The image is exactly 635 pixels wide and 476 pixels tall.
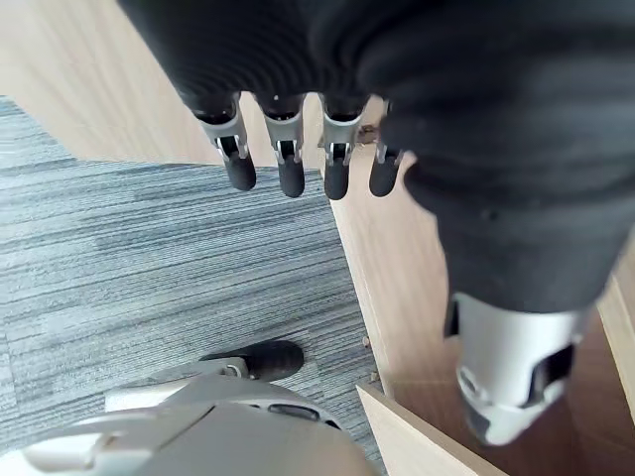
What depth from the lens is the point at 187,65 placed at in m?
0.069

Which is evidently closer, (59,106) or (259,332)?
(59,106)

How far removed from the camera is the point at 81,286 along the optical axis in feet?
1.683

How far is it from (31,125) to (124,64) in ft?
1.323

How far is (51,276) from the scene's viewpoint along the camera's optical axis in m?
0.505

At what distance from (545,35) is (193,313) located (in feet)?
1.953

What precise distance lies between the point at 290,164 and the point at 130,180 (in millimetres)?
525

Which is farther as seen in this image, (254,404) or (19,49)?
(19,49)

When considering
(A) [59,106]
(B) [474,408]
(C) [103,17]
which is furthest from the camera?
(A) [59,106]

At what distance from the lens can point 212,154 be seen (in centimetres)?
50.4

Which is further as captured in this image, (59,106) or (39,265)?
(39,265)

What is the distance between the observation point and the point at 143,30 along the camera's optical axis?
0.062m

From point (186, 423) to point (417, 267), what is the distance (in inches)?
21.04

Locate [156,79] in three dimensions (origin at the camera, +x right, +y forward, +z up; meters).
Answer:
(-0.187, 0.332, 0.183)

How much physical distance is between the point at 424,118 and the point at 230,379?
0.569 feet

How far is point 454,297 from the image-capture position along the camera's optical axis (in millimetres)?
61

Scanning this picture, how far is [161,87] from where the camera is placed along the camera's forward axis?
1.127 feet

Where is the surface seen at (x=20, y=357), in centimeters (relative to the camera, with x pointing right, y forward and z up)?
(-48.9, 47.4, -17.8)

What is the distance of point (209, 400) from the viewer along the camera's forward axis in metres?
0.131

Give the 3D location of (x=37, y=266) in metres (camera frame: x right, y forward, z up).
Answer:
(-0.485, 0.503, -0.034)

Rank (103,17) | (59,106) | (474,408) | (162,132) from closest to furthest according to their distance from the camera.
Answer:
(474,408) → (103,17) → (59,106) → (162,132)

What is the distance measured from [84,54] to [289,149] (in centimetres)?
28.3

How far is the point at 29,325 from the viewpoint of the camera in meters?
0.485
